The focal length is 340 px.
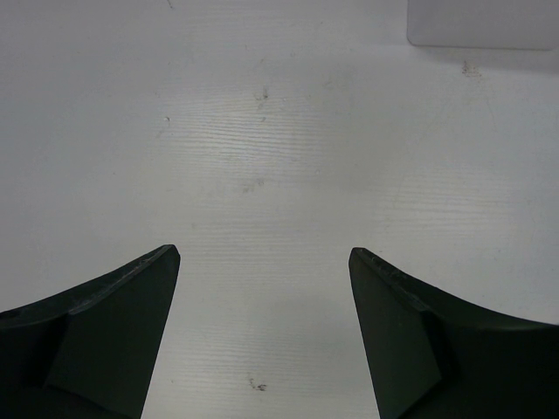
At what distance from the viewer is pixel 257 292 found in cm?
31.9

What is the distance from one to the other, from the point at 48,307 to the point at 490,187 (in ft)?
1.143

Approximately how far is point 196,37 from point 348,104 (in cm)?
15.8

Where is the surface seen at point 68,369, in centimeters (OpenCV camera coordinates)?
(-4.5, 3.3, 7.3)

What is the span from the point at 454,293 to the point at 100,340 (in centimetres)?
31.2

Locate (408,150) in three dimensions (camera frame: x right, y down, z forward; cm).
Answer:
(12.4, -6.0, 31.7)

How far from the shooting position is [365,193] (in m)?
0.318

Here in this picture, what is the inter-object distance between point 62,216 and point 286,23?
28.4 cm

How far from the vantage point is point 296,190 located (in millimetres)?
320

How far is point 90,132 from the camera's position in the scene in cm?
32.7

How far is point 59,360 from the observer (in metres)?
0.070

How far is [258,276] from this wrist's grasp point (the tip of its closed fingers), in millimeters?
175

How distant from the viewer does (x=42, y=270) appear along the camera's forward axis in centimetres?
32.6

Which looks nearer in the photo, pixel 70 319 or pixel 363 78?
pixel 70 319

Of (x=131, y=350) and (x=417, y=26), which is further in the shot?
(x=417, y=26)

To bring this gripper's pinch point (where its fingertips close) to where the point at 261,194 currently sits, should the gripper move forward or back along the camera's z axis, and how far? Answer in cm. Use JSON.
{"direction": "forward", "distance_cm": 17.1}

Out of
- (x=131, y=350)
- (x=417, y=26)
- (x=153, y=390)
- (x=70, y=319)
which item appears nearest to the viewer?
(x=70, y=319)

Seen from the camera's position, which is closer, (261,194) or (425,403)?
(425,403)

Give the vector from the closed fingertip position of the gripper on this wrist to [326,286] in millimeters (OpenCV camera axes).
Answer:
(53, 50, 168)

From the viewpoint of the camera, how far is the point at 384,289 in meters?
0.102

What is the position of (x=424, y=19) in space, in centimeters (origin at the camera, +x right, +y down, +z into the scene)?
(12.4, -16.3, 28.1)

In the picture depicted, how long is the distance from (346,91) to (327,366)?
258 mm

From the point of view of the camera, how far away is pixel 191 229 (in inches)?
12.69

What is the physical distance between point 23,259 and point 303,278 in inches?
10.67

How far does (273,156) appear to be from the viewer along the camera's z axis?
12.65 inches

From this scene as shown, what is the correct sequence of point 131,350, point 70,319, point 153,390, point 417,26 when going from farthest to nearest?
point 153,390 > point 417,26 > point 131,350 > point 70,319

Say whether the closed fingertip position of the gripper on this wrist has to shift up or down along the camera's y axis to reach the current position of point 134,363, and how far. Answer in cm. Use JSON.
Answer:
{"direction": "down", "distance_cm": 3.0}
